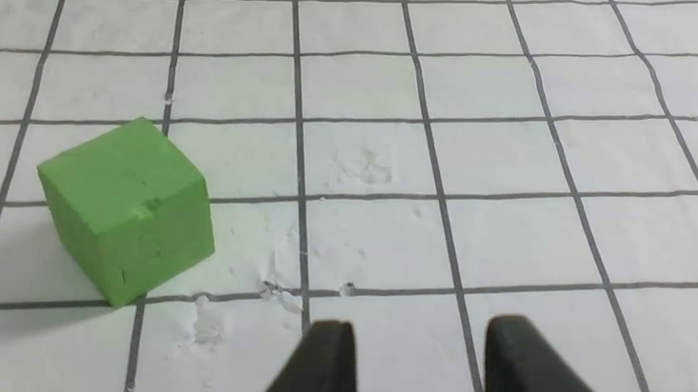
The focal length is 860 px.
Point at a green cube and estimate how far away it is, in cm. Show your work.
Position in the image: (126, 192)
Opposite edges: (96, 138), (167, 279)
Apparent size = √((167 − 96)² + (279 − 138)²) = 158 px
True size ≈ 4.6 cm
Distance from the camera = focal length × true size ÷ apparent size = 860 × 4.6 ÷ 158 = 25.0 cm
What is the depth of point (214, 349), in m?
0.244
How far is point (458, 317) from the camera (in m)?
0.259
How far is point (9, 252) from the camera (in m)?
0.264
